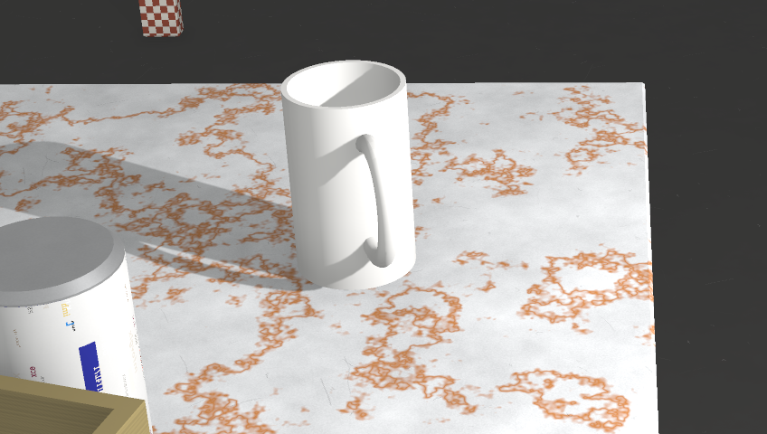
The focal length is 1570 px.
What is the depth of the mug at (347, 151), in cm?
84.6
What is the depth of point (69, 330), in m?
0.649
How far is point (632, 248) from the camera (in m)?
0.867
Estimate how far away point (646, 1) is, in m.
2.979
